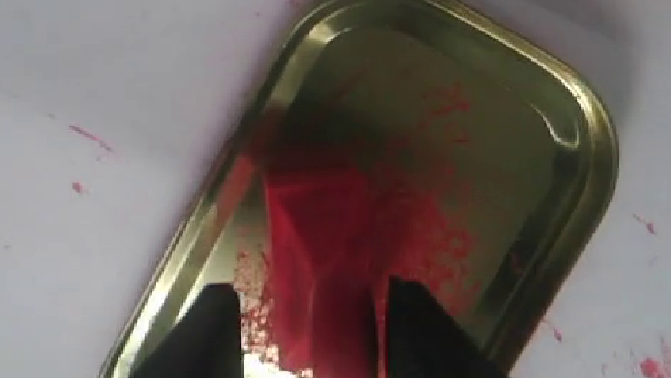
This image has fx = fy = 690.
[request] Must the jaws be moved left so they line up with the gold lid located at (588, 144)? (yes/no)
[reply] no
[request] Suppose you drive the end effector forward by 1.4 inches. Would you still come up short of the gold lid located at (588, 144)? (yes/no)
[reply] yes
